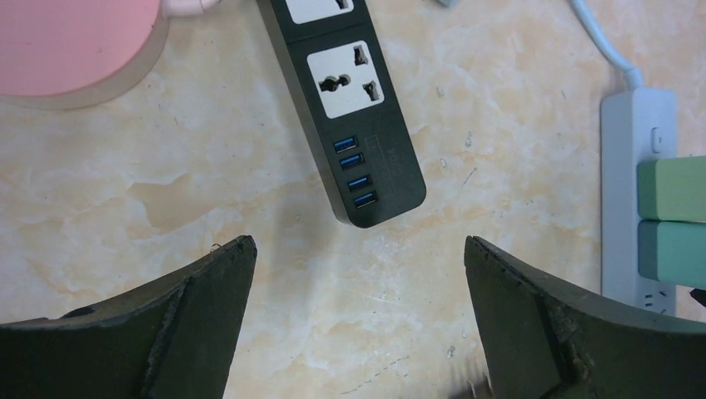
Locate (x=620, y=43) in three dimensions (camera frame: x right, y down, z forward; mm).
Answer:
(210, -125, 285)

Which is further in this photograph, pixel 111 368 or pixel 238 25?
pixel 238 25

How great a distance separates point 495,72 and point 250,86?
167 millimetres

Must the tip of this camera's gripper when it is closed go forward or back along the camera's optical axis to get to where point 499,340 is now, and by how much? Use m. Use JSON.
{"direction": "back", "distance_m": 0.037}

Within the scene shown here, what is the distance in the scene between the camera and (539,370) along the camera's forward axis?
89 millimetres

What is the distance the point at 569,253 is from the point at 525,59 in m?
0.149

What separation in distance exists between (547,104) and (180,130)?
24.9 cm

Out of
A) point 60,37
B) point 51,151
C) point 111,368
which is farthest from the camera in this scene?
point 51,151

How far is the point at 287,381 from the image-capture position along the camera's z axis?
212 mm

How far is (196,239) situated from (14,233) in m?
0.082

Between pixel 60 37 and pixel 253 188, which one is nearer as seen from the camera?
pixel 60 37

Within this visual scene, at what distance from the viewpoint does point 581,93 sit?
0.898ft

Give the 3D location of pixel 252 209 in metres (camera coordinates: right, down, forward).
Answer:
(-0.061, 0.006, 0.205)

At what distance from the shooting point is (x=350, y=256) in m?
0.223

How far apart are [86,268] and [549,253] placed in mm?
294

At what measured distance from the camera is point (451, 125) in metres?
0.242

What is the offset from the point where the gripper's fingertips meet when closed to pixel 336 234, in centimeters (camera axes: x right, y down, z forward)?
(-1.4, 0.2, 7.0)

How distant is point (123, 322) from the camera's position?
0.066 meters

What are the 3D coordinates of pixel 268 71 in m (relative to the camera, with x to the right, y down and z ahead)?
(-0.052, -0.074, 0.207)

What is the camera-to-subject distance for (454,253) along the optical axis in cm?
24.4

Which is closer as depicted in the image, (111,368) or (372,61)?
(111,368)

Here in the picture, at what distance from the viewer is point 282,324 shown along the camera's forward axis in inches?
8.30

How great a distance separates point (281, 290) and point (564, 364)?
0.529ft

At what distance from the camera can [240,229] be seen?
0.204 metres

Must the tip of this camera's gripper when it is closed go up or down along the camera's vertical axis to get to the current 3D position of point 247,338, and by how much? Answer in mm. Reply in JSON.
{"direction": "down", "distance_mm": 61}

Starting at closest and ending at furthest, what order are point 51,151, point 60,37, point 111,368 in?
point 111,368 → point 60,37 → point 51,151

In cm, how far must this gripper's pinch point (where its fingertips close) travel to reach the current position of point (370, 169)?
5.7
